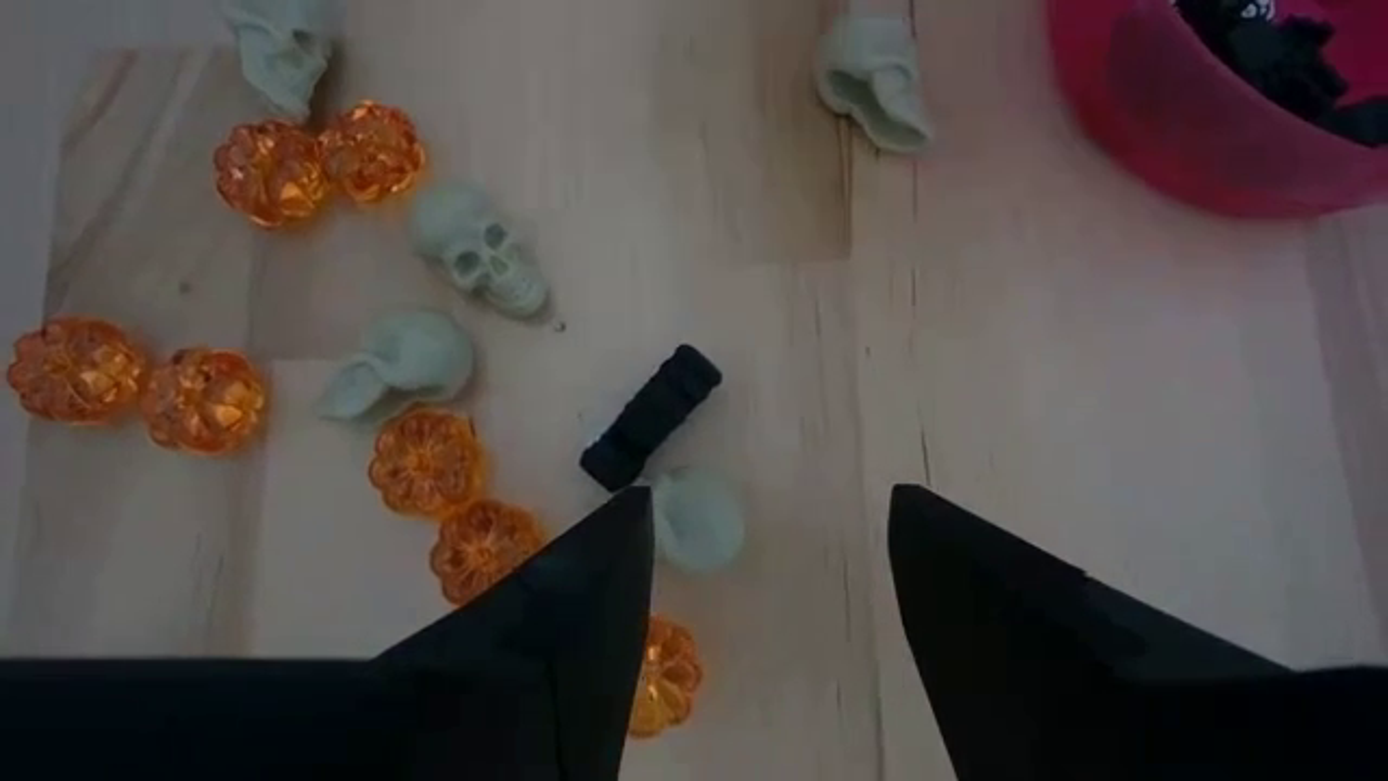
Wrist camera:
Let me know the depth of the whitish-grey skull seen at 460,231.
147 millimetres or so.
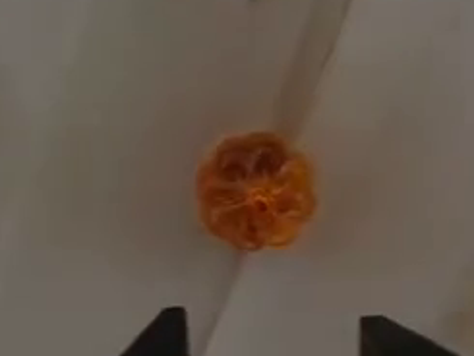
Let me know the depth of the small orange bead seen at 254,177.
128 millimetres or so.
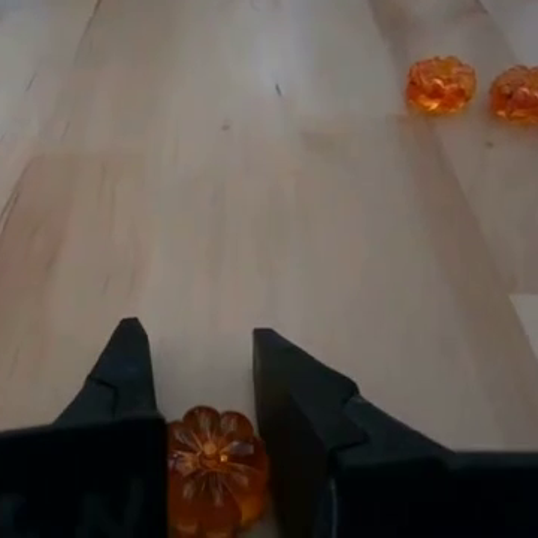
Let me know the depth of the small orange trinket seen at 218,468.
88 millimetres or so.
